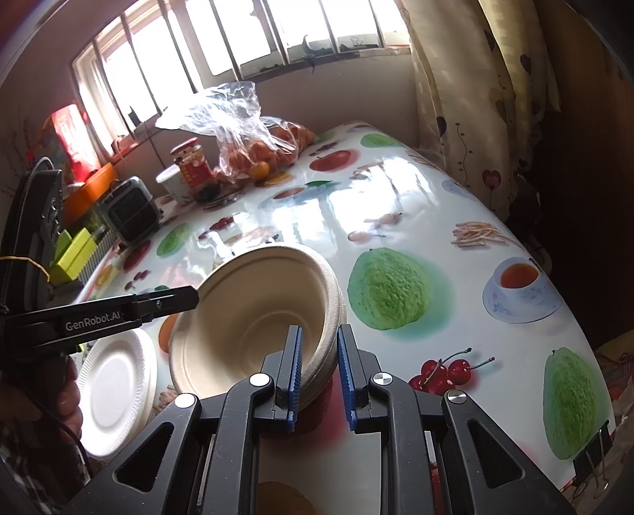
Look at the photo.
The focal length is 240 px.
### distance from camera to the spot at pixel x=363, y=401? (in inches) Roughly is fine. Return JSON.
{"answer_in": 3}

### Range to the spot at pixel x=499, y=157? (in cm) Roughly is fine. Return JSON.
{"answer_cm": 34}

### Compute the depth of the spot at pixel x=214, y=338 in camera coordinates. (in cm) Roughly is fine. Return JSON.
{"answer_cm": 18}

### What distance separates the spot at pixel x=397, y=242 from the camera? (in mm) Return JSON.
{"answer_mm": 240}

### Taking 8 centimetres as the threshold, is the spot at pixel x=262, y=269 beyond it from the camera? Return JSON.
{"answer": true}

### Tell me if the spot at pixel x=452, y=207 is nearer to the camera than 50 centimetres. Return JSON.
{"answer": true}

